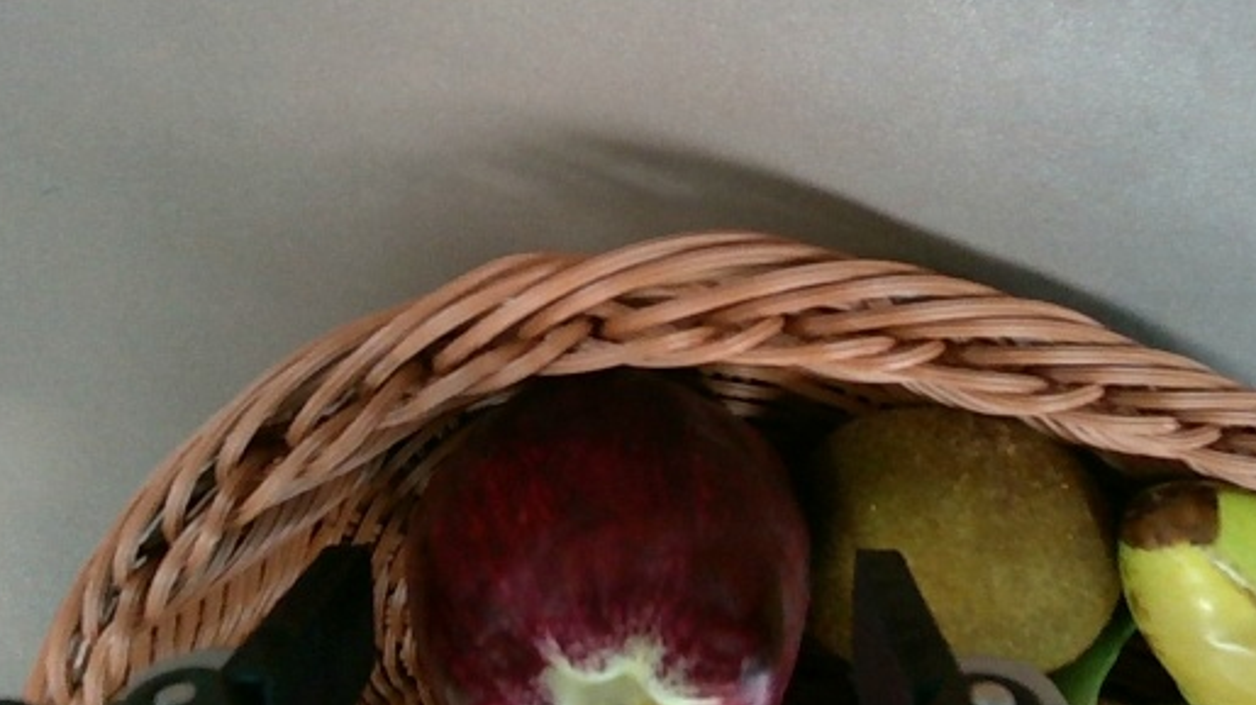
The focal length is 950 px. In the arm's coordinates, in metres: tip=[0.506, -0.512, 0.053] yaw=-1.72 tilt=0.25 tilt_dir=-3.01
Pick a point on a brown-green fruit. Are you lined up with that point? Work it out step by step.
Brown-green fruit: pixel (969, 515)
Where the gripper would land: (611, 614)
Offset right in the image: about 0.066 m
Offset up in the image: about 0.010 m
Image right, in the arm's axes = (cos(yaw), sin(yaw)) = (cos(-1.72), sin(-1.72)) = (-0.149, -0.989)
Image up, in the arm's axes = (-sin(yaw), cos(yaw)) = (0.989, -0.149)
Move = offset right * image right + offset up * image up = 0.066 * (-0.149, -0.989) + 0.010 * (0.989, -0.149) = (0.000, -0.067) m
New position = tip + move = (0.506, -0.512) + (0.000, -0.067) = (0.506, -0.579) m
Length of the move = sqrt(0.000^2 + (-0.067)^2) = 0.067 m
Lined up (within 0.02 m)? 0.067 >= 0.02, so no
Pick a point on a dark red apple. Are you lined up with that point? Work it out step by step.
Dark red apple: pixel (603, 576)
Where the gripper would land: (611, 614)
Offset right in the image: about -0.001 m
Offset up in the image: about 0.025 m
Image right, in the arm's axes = (cos(yaw), sin(yaw)) = (cos(-1.72), sin(-1.72)) = (-0.149, -0.989)
Image up, in the arm's axes = (-sin(yaw), cos(yaw)) = (0.989, -0.149)
Move = offset right * image right + offset up * image up = -0.001 * (-0.149, -0.989) + 0.025 * (0.989, -0.149) = (0.025, -0.003) m
New position = tip + move = (0.506, -0.512) + (0.025, -0.003) = (0.531, -0.515) m
Length of the move = sqrt(0.025^2 + (-0.003)^2) = 0.025 m
Lined up (within 0.02 m)? 0.025 >= 0.02, so no
